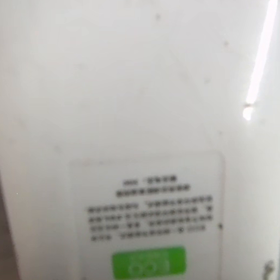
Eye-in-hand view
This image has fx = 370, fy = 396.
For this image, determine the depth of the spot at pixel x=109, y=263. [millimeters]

~75 millimeters

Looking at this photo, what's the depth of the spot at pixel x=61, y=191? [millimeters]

~69 millimeters

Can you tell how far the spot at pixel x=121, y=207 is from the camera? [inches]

~2.8 inches

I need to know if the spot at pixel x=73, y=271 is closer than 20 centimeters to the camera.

Yes

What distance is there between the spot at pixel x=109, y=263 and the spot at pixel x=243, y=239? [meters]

~0.027 meters

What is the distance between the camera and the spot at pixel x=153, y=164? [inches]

~2.7 inches

